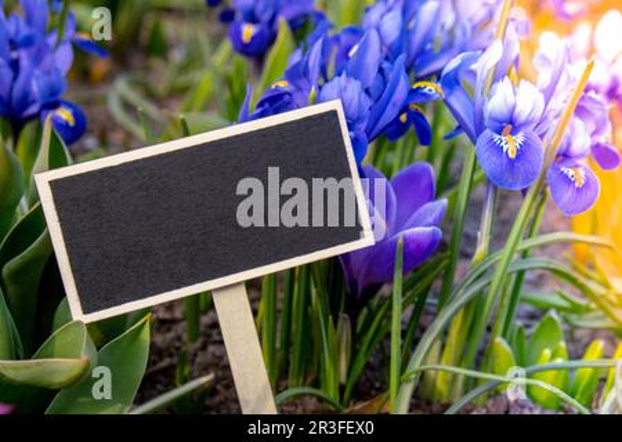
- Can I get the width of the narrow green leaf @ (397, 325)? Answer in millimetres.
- 3 millimetres
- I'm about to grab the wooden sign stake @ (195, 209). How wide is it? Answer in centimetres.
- 9.9 centimetres
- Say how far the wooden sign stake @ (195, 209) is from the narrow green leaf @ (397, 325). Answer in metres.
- 0.079 metres
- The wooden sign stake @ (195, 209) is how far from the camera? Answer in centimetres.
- 45.1 centimetres
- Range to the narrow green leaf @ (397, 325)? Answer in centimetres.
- 47.0 centimetres
